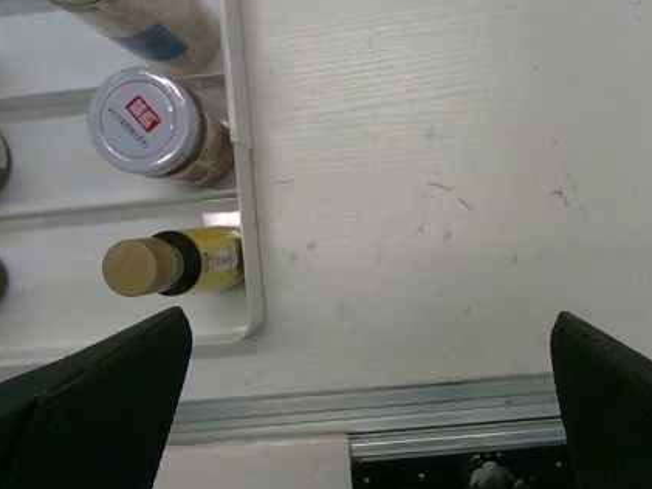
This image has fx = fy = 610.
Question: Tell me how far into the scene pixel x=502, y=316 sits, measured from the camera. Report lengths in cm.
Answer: That's 42.6 cm.

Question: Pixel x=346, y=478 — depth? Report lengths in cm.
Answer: Approximately 44.0 cm.

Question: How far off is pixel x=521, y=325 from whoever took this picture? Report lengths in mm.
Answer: I'd say 424 mm.

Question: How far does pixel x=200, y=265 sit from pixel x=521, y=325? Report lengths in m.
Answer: 0.227 m

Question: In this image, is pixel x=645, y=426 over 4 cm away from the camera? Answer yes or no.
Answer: Yes

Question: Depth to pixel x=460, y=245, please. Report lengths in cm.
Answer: 43.1 cm from the camera.

